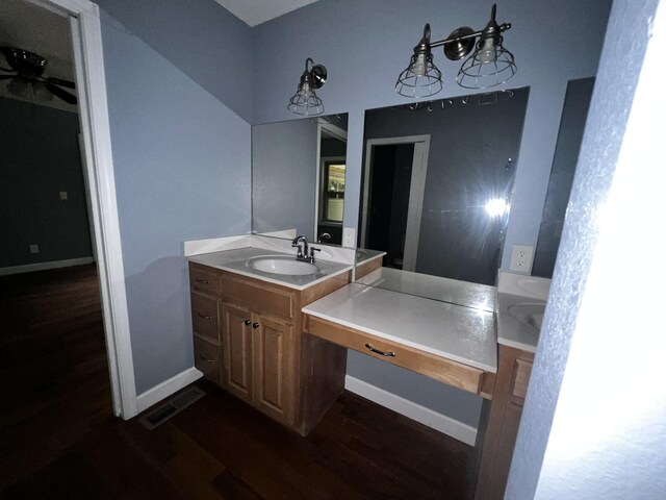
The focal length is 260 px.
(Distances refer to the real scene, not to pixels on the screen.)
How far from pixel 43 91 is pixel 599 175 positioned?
5.41 m

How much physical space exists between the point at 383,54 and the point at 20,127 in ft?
16.0

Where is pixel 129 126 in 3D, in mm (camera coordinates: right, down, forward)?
(-1043, -632, 1334)

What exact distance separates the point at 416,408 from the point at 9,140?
18.2ft

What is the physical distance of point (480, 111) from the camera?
4.15 ft

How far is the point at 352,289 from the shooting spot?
5.14 ft

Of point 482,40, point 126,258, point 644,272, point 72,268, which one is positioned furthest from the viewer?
point 72,268

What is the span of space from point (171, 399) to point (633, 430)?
2047 millimetres

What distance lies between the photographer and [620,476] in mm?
307

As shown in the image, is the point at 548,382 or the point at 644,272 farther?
the point at 548,382

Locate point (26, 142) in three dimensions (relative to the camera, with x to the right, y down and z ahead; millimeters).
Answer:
(-4127, -1450, 3504)

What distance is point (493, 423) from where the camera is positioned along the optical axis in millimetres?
907

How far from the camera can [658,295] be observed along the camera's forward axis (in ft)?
0.88

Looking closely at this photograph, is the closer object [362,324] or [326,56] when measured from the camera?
[362,324]

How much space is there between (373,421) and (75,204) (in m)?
5.27

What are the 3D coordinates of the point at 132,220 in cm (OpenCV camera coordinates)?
(-108, -16, 140)

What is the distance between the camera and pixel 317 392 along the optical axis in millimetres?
1476

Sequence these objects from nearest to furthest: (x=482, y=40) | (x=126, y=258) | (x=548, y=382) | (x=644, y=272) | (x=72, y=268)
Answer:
(x=644, y=272) → (x=548, y=382) → (x=482, y=40) → (x=126, y=258) → (x=72, y=268)

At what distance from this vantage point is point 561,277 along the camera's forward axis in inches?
15.3

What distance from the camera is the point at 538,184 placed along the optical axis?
1166 millimetres

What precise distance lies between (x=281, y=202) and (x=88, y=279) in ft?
11.4

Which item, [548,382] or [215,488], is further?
[215,488]

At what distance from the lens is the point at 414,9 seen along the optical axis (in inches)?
51.7
